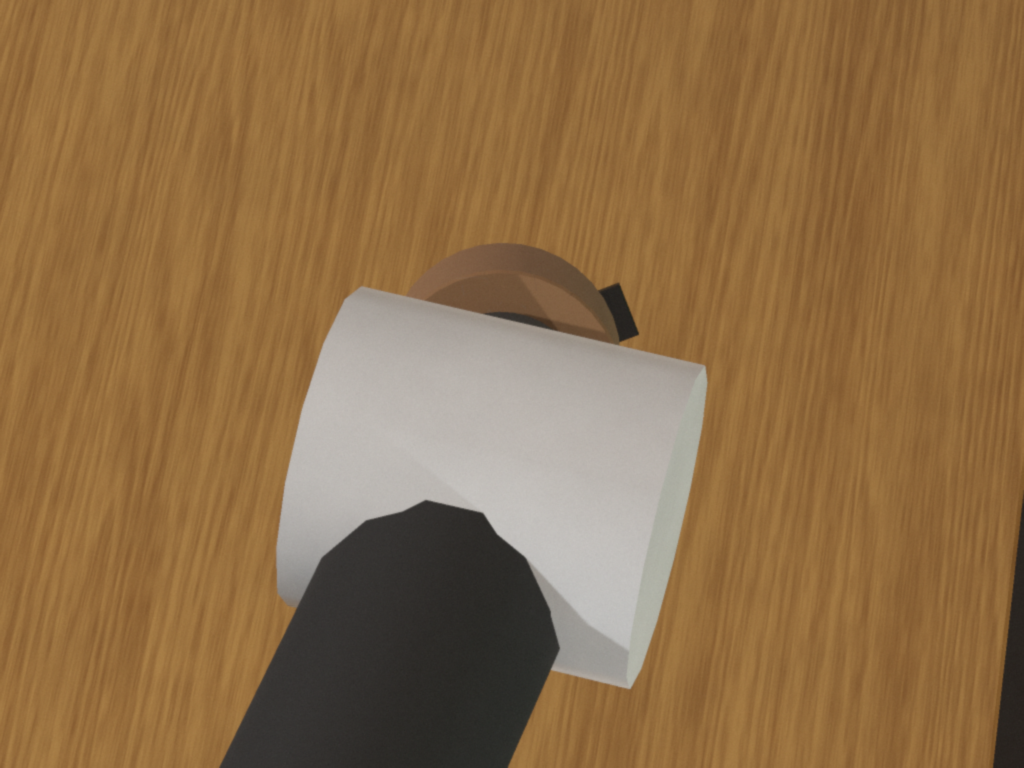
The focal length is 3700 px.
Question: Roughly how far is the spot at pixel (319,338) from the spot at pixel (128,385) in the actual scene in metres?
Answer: 0.09

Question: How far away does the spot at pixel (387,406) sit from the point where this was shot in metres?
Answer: 1.04

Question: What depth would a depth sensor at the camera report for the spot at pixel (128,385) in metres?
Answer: 1.72

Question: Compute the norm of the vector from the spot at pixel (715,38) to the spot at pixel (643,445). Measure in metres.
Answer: 0.79

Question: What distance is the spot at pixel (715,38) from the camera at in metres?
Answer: 1.80

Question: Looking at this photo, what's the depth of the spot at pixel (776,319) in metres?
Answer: 1.73

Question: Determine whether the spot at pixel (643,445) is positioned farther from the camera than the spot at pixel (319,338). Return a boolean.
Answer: False

